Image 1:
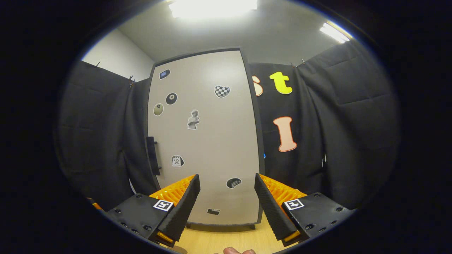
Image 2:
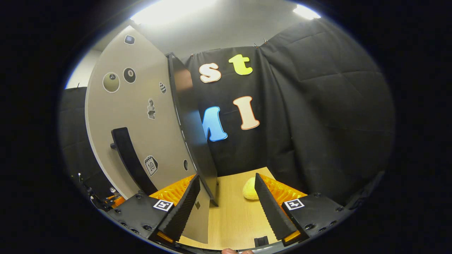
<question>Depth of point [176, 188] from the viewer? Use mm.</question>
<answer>99 mm</answer>
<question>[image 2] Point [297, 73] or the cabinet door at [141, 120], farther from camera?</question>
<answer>point [297, 73]</answer>
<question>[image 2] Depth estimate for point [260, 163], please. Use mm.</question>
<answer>924 mm</answer>
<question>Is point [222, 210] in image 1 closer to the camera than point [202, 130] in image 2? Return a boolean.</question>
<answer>true</answer>
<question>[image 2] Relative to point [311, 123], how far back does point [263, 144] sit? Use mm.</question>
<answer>311 mm</answer>
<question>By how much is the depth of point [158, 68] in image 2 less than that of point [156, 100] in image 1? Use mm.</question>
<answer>67 mm</answer>
